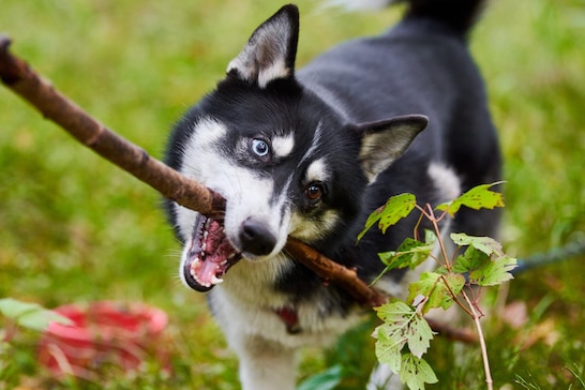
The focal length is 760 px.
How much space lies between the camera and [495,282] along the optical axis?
199 cm

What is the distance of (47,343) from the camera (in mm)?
3487

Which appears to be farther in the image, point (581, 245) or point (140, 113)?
point (140, 113)

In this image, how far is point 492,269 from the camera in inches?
80.4

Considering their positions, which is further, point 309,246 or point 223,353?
point 223,353

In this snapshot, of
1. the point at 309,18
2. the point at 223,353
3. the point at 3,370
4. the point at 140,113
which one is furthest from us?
the point at 309,18

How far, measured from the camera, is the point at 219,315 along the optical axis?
9.67 feet

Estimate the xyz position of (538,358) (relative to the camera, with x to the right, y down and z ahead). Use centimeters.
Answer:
(98, 65, 304)

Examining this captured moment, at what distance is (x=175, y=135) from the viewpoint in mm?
2703

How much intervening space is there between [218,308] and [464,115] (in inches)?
62.6

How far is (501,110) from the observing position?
563 centimetres

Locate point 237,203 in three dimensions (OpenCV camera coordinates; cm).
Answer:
(-16, 2, 220)

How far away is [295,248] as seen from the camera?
2440 millimetres

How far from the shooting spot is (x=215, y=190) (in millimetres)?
2313

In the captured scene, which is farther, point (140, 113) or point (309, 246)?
point (140, 113)

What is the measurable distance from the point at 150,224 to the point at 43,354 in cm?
129

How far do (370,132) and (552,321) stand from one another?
166 centimetres

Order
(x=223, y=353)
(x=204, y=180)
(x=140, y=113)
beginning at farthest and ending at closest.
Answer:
1. (x=140, y=113)
2. (x=223, y=353)
3. (x=204, y=180)

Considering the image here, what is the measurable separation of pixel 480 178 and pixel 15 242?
8.29 ft

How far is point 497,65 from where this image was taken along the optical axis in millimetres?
6097

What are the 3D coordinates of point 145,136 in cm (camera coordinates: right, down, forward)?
(-98, -39, 501)

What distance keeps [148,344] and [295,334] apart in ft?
3.40

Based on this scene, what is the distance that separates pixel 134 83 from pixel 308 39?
173 cm
